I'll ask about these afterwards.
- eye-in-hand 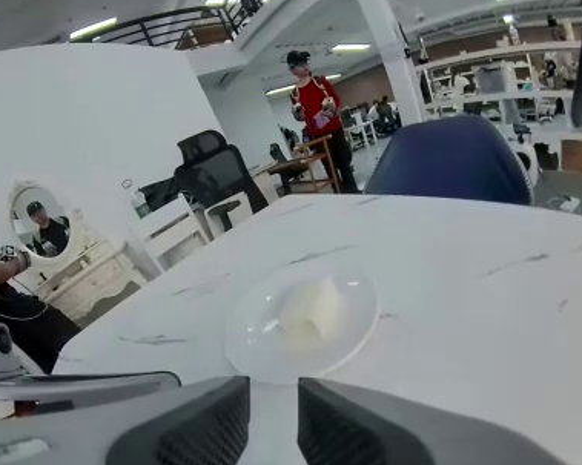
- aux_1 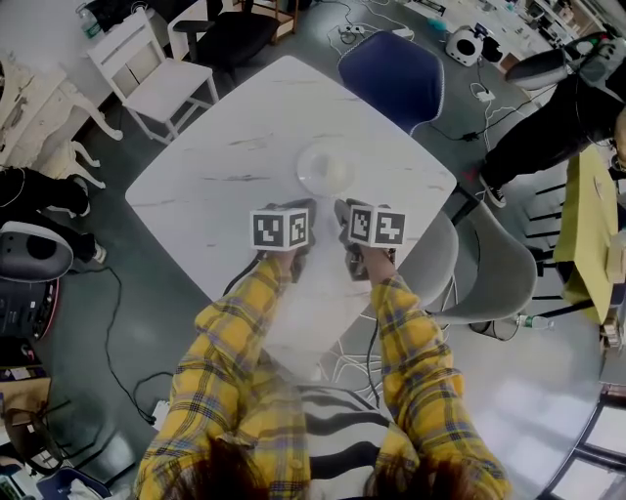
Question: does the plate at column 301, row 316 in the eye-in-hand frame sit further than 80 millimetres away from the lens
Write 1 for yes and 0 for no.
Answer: 1

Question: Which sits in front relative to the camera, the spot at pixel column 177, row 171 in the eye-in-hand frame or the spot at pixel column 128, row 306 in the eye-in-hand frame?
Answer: The spot at pixel column 128, row 306 in the eye-in-hand frame.

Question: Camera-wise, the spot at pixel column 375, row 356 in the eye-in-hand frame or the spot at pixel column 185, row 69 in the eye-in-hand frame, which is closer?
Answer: The spot at pixel column 375, row 356 in the eye-in-hand frame.

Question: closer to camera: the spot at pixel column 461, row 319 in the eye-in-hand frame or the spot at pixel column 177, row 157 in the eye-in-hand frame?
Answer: The spot at pixel column 461, row 319 in the eye-in-hand frame.

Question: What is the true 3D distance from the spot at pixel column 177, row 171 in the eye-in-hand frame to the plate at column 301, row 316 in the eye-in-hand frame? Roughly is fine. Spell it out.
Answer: One thousand three hundred eighty-one millimetres.

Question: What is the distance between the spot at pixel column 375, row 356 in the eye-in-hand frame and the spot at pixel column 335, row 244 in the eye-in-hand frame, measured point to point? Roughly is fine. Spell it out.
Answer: One hundred seventy-six millimetres.

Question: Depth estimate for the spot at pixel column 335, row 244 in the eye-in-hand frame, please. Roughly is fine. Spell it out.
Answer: Three hundred seven millimetres.

